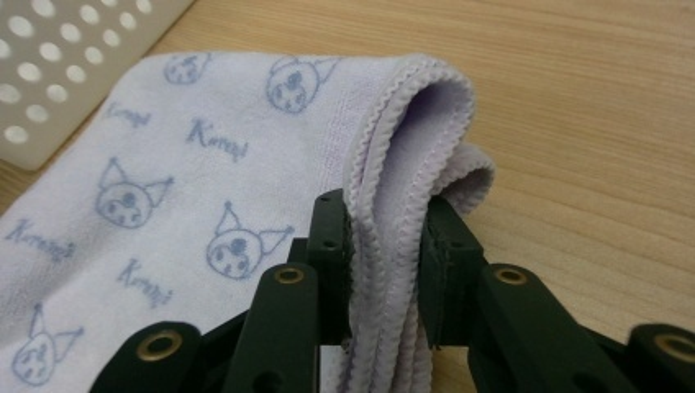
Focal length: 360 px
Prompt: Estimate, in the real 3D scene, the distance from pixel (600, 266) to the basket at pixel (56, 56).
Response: 0.267 m.

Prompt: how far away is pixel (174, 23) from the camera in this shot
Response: 0.240 m.

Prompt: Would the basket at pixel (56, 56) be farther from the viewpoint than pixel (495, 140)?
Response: Yes.

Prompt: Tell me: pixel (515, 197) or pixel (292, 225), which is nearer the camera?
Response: Pixel (292, 225).

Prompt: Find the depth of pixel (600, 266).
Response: 0.111 m.

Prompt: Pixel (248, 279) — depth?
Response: 0.097 m.

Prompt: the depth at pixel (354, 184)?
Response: 0.086 m.

